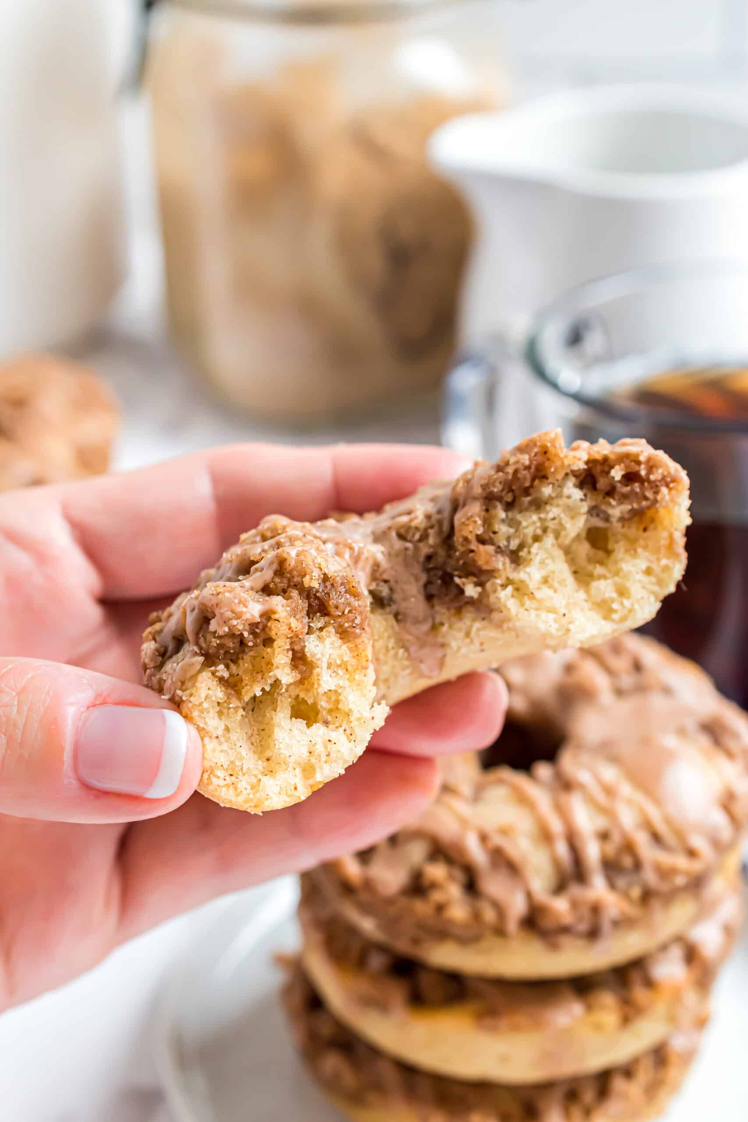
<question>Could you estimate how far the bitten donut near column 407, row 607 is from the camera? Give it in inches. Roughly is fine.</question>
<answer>10 inches</answer>
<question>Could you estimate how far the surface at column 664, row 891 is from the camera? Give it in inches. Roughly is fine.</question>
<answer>11 inches</answer>
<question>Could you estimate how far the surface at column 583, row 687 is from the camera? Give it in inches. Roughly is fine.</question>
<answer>12 inches</answer>
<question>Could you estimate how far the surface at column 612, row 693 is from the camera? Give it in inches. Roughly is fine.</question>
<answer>12 inches</answer>
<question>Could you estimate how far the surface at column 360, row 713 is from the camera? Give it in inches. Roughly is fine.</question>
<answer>9 inches</answer>
